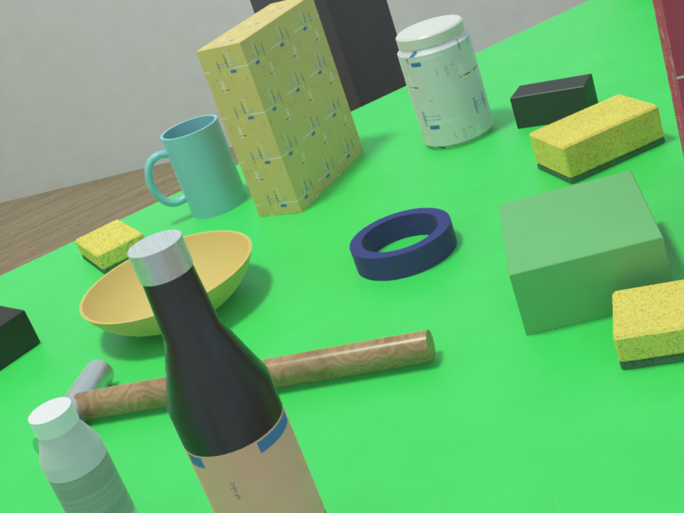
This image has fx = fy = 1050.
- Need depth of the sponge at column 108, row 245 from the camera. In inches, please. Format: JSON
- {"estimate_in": 47.8}
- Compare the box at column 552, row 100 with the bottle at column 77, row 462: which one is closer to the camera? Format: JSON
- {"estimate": "bottle"}
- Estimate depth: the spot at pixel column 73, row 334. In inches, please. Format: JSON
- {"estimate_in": 42.6}
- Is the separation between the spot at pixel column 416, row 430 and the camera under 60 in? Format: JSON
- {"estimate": true}
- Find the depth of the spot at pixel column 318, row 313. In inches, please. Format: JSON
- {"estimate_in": 37.2}
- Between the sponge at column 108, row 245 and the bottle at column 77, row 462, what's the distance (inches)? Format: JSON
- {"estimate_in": 21.9}
